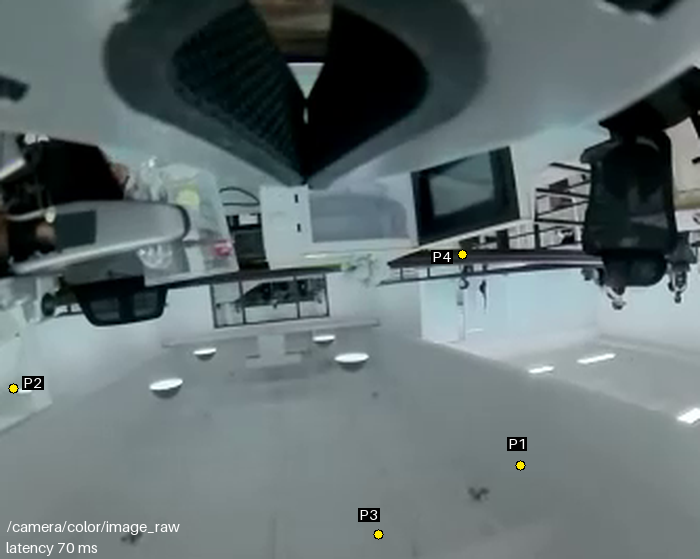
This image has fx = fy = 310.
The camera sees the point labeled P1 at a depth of 3.00 m.
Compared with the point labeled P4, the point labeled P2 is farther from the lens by 1.71 m.
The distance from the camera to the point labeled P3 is 2.52 m.
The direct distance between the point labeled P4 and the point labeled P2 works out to 6.68 m.
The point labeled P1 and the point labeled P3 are 1.77 m apart.
